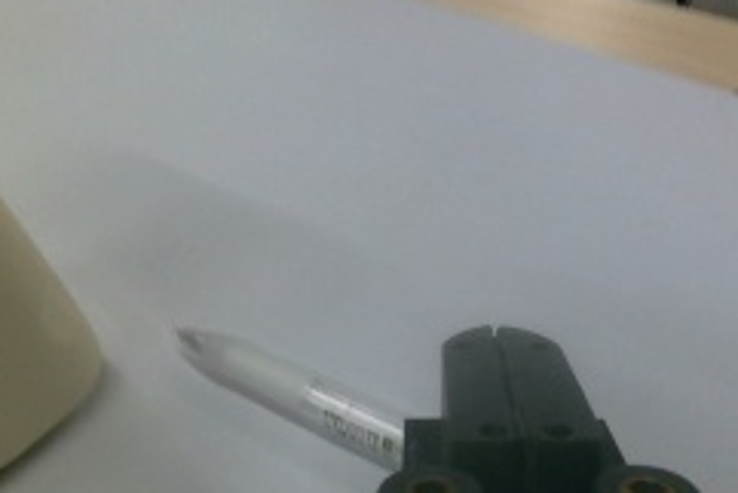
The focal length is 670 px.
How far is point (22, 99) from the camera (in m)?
0.31
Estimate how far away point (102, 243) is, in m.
0.24
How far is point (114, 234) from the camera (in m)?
0.25
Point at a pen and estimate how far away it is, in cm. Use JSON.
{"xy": [359, 424], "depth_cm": 18.6}
